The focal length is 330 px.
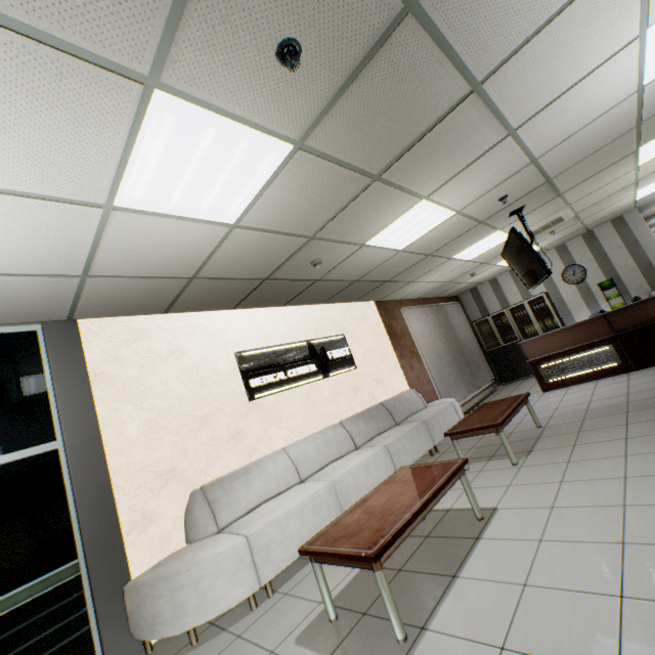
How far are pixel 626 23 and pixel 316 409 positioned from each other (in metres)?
5.26

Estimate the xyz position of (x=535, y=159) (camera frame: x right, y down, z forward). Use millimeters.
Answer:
(2498, -2019, 3928)

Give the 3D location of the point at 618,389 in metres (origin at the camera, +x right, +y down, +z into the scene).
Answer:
(4.86, 1.03, 5.46)

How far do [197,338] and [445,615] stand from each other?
391 centimetres

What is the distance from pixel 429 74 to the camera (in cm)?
220

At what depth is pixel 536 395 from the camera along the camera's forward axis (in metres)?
7.25

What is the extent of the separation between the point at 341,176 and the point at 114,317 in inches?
123

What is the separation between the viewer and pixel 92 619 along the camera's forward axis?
2.89 m

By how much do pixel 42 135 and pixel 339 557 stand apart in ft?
9.98

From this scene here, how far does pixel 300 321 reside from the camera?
598 cm

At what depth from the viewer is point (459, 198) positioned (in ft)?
13.6

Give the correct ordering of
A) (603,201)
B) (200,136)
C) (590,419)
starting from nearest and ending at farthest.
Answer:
1. (200,136)
2. (590,419)
3. (603,201)

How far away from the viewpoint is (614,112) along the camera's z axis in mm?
3518

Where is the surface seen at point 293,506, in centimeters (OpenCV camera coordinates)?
(-37, 193, 353)

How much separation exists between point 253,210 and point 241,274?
1.25 meters

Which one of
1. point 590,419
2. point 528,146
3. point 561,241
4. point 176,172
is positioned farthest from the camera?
point 561,241

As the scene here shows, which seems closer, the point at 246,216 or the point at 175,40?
the point at 175,40

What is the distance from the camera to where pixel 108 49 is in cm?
146

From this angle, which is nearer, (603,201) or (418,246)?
(418,246)

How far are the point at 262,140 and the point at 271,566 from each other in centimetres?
366

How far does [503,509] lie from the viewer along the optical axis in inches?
122

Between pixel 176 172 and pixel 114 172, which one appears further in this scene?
pixel 176 172

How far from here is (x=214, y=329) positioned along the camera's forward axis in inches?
187
